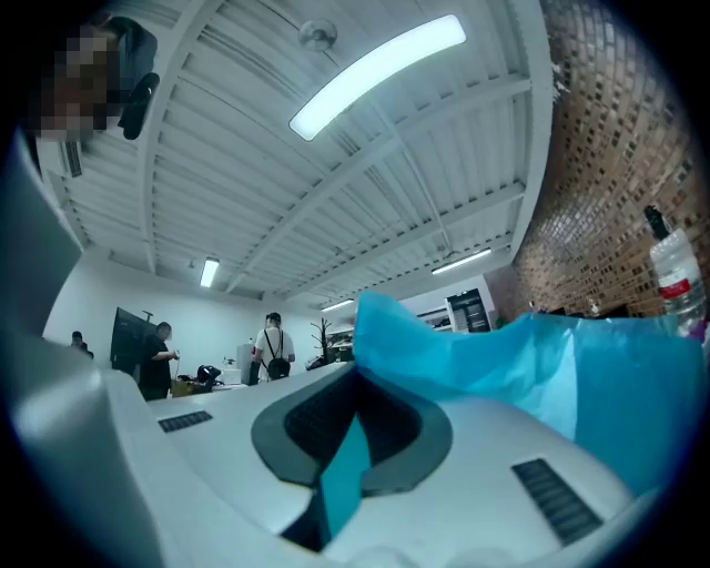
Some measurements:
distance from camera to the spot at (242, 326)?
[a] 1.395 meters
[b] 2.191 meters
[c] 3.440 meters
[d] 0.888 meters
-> [c]
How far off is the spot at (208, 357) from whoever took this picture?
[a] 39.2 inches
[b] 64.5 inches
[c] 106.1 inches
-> [c]
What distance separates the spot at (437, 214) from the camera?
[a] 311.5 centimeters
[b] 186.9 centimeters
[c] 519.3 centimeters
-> [b]
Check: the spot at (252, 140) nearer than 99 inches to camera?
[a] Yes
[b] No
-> [a]
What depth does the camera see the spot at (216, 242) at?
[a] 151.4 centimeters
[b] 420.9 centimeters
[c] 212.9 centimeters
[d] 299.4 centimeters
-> [c]
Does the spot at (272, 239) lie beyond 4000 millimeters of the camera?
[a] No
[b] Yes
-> [a]
